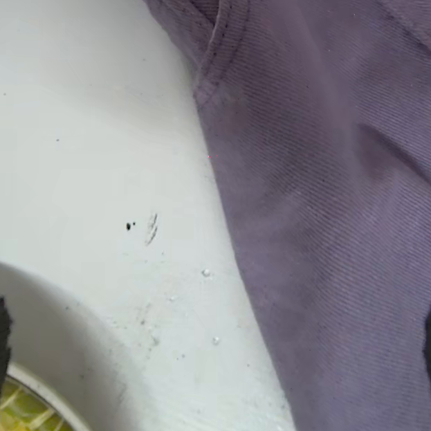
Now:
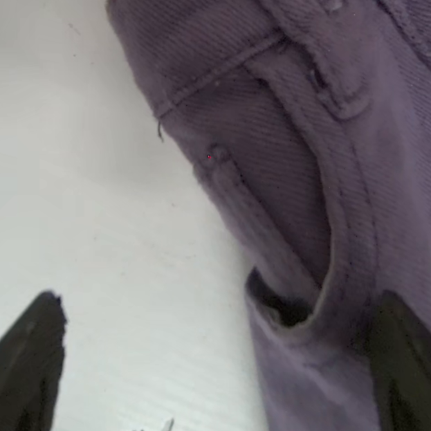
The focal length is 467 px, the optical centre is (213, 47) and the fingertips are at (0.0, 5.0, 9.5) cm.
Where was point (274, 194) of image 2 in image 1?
out of view
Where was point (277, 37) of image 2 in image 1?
out of view
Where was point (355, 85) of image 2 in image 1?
out of view
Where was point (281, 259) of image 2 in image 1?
[194, 20]
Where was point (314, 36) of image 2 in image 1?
out of view
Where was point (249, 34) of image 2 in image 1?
out of view
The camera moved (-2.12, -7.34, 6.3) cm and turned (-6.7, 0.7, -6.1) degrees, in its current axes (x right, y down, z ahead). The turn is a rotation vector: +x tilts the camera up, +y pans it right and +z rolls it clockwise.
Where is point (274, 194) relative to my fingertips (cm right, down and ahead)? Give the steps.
In image 1: out of view, so can't triangulate
Depth by eye ≈ 10.7 cm
Right of the camera ≈ 1.4 cm
Down from the camera ≈ 3.2 cm
From the fingertips = (right, down, depth) - fingertips = (1.4, 3.2, 10.7) - (0.0, 5.0, 9.5) = (1.4, -1.8, 1.2) cm
Between the fingers? no
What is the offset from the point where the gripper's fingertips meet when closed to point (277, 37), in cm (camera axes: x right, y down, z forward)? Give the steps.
In image 1: out of view, so can't triangulate
Depth by eye ≈ 11.4 cm
Right of the camera = (x - centre x) × depth / focal length = (277 - 213) × 11.4 / 467 = 1.6 cm
Down from the camera = (y - centre y) × depth / focal length = (37 - 47) × 11.4 / 467 = -0.2 cm
From the fingertips = (right, down, depth) - fingertips = (1.6, -0.2, 11.4) - (0.0, 5.0, 9.5) = (1.6, -5.2, 1.9) cm
Between the fingers? no
